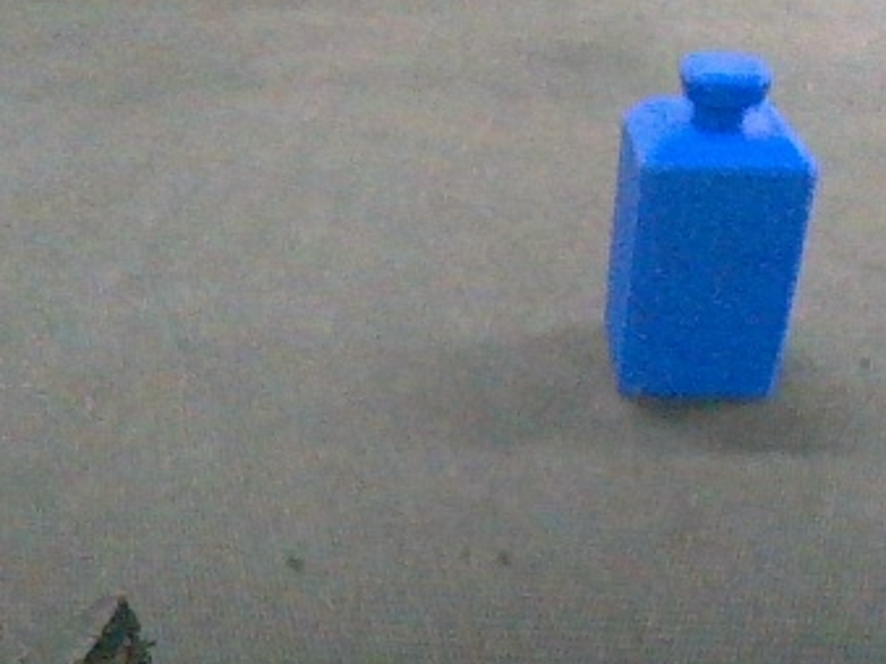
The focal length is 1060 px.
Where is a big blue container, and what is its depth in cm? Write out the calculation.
Location: (714, 171)
Endpoints: (695, 399), (729, 53)
Apparent size = √((729 − 695)² + (399 − 53)²) = 348 px
True size ≈ 9.3 cm
Distance = focal length × true size / apparent size = 1060 × 9.3 / 348 = 28.3 cm
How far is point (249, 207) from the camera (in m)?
0.417
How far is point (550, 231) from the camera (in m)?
0.403
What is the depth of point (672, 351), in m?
0.292
